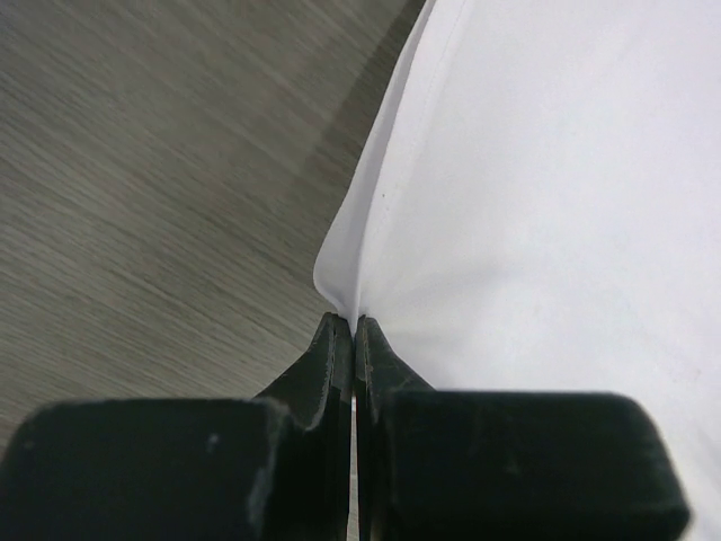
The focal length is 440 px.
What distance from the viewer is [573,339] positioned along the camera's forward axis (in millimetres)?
243

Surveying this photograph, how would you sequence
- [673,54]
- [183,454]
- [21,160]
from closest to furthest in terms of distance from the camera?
[183,454], [21,160], [673,54]

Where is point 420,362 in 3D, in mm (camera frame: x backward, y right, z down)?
(-222, 30, 45)

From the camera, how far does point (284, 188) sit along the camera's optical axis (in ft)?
0.691

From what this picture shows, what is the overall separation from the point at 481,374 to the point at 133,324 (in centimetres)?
17.4

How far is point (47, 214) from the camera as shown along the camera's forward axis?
189 mm

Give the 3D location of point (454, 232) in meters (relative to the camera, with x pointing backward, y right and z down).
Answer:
(-0.214, 0.045, -0.019)

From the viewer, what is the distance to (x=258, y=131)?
203 mm

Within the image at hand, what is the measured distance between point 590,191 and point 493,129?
0.214 feet

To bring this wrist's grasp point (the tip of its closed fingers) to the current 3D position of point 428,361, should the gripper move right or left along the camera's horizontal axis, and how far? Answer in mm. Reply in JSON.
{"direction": "right", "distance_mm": 37}

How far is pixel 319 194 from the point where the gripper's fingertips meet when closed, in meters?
0.088

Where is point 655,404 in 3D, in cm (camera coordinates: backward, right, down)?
(-26.3, 17.7, 7.9)

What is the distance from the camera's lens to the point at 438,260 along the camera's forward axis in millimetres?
214

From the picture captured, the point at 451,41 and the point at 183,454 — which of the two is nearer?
the point at 183,454

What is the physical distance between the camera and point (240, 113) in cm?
20.0

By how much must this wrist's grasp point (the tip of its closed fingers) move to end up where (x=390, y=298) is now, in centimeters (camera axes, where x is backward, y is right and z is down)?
(-6.2, 1.7, -0.6)

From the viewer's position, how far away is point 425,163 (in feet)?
0.677

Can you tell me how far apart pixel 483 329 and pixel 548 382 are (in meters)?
0.054

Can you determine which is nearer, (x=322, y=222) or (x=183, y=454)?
(x=183, y=454)

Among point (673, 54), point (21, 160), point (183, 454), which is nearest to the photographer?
point (183, 454)

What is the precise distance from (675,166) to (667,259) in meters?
0.052

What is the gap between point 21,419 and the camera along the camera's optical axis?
0.657 feet

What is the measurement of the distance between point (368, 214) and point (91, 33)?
138 mm

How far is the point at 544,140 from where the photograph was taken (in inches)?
8.56

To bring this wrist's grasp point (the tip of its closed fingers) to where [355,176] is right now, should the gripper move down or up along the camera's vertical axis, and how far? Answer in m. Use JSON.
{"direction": "up", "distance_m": 0.062}

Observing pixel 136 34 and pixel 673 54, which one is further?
pixel 673 54

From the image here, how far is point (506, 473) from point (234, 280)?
0.195 m
